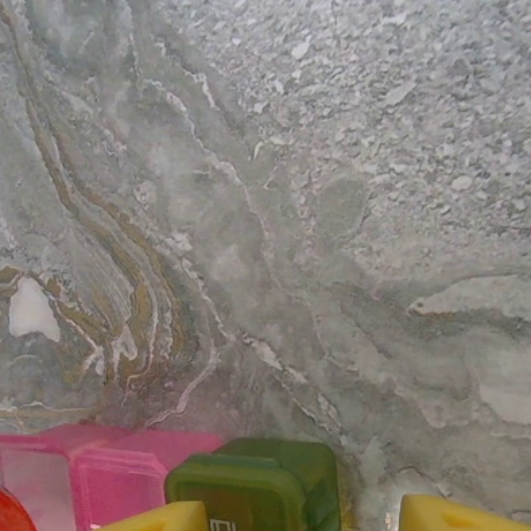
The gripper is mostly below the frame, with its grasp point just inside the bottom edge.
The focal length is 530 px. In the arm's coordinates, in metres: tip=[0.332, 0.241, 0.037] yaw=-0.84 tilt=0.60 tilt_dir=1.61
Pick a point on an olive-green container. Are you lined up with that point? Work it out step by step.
Olive-green container: pixel (271, 518)
Spot straight below the gripper: (304, 523)
Gap right in the picture ≈ -0.003 m
Gap up in the picture ≈ 0.003 m
Picture right, in the arm's axes = (cos(yaw), sin(yaw)) = (cos(-0.84), sin(-0.84)) = (0.667, -0.745)
Picture up, in the arm's axes = (-sin(yaw), cos(yaw)) = (0.745, 0.667)
Move = gap right · picture right + gap up · picture up = -0.003 · (0.667, -0.745) + 0.003 · (0.745, 0.667) = (0.000, 0.004) m
New position = tip + move = (0.332, 0.241) + (0.000, 0.004) = (0.332, 0.245) m
Length of the move = √(0.000² + 0.004²) = 0.004 m
Lined up (within 0.02 m)? 0.004 < 0.02, so yes
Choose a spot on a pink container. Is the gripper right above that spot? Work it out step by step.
Pink container: pixel (123, 477)
Spot straight below the gripper: (304, 523)
Gap right in the picture ≈ -0.040 m
Gap up in the picture ≈ 0.003 m
Picture right, in the arm's axes = (cos(yaw), sin(yaw)) = (cos(-0.84), sin(-0.84)) = (0.667, -0.745)
Picture up, in the arm's axes = (-sin(yaw), cos(yaw)) = (0.745, 0.667)
Move = gap right · picture right + gap up · picture up = -0.040 · (0.667, -0.745) + 0.003 · (0.745, 0.667) = (-0.024, 0.032) m
New position = tip + move = (0.332, 0.241) + (-0.024, 0.032) = (0.308, 0.273) m
Length of the move = √((-0.024)² + 0.032²) = 0.040 m
Lined up (within 0.02 m)? 0.040 ≥ 0.02, so no
